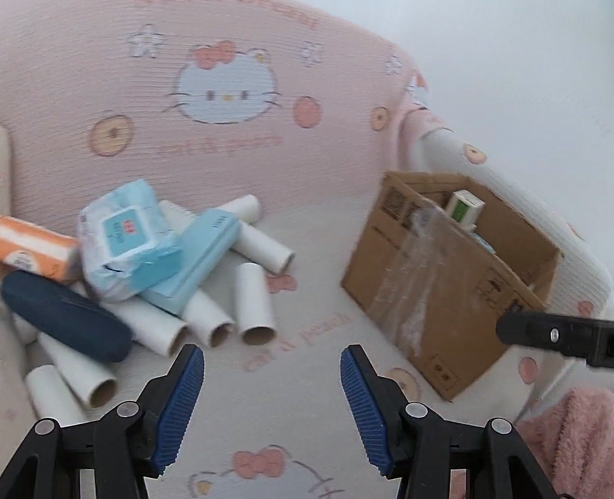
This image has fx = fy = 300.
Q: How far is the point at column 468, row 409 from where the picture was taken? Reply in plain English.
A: I'd say 341 mm.
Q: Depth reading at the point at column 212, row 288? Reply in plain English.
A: It's about 384 mm away.
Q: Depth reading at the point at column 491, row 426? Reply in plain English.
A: Depth: 64 mm.
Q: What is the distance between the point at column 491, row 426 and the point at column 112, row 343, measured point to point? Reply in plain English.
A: It comes to 292 mm.
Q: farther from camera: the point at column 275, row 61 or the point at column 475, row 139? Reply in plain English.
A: The point at column 475, row 139 is farther.
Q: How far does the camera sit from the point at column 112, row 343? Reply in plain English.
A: The camera is 233 mm from the point at column 112, row 343.
